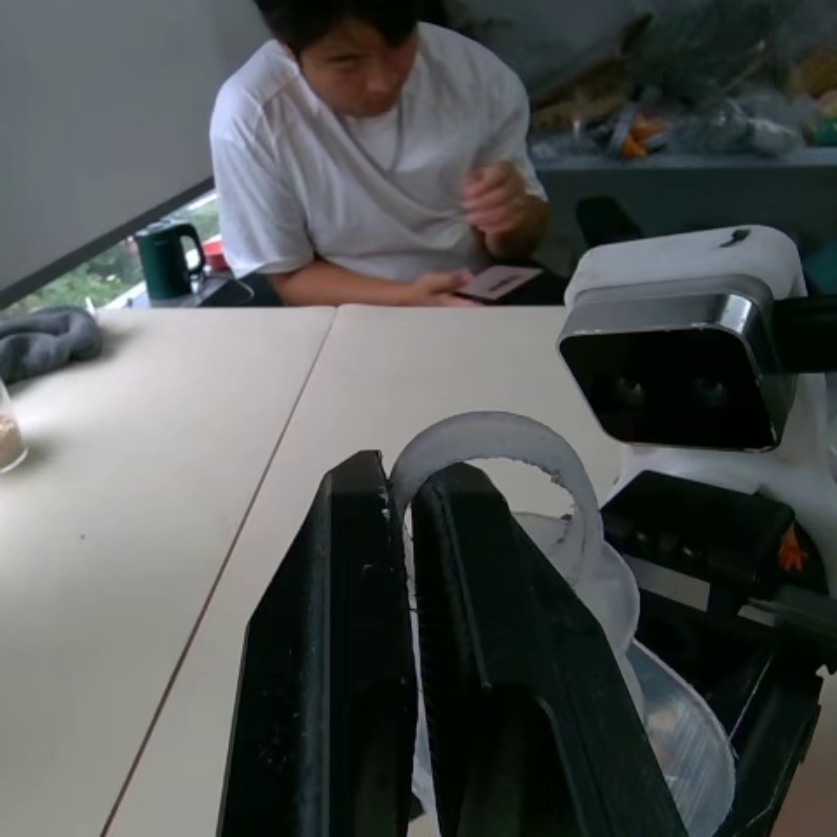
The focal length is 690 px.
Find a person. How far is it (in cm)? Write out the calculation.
Pixel: (382, 140)
Opposite edges: (211, 153), (529, 153)
Span in pixels = 529 - 211 = 318 px
Physical span ≈ 46.4 cm
Depth = focal length * physical span / span in pixels = 690 * 46.4 / 318 = 100.7 cm
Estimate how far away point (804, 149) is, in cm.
126.9
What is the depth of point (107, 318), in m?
0.774
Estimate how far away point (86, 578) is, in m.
0.418
